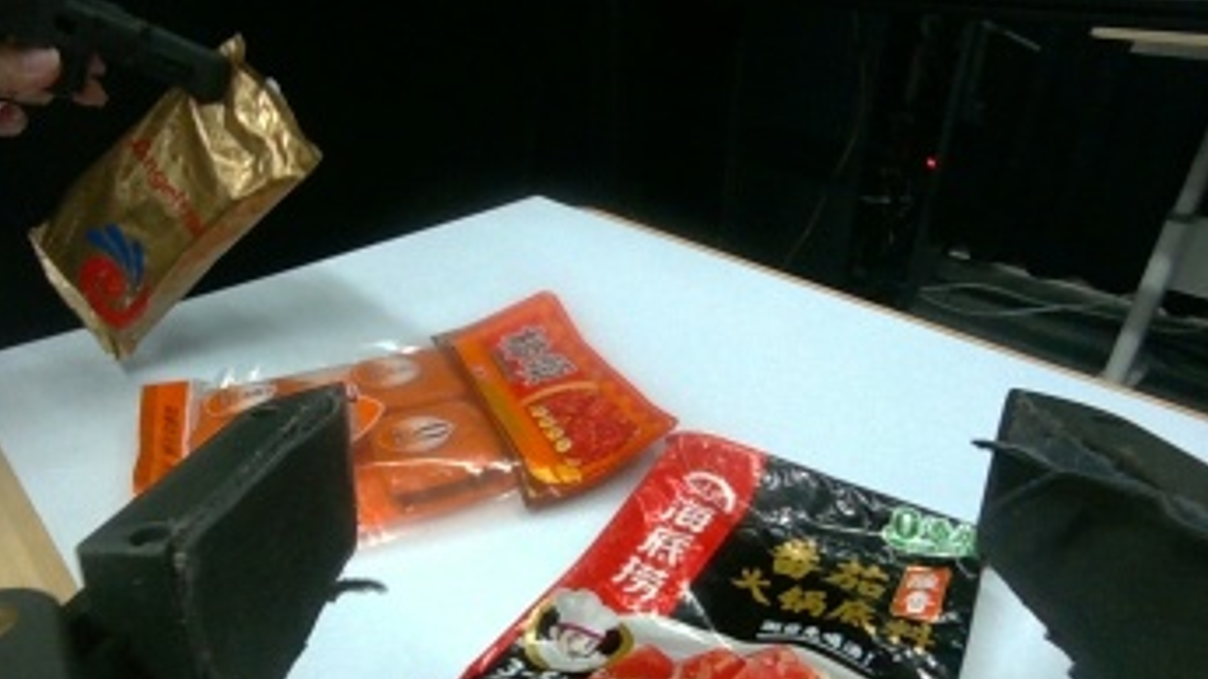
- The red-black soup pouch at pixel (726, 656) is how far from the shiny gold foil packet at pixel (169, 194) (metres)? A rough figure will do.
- My estimate is 0.39 metres.
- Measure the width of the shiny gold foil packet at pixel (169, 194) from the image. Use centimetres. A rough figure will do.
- Something like 9 centimetres.
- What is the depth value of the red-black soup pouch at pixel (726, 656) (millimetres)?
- It's 270 millimetres away.
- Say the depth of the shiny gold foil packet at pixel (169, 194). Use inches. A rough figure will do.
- 17 inches.
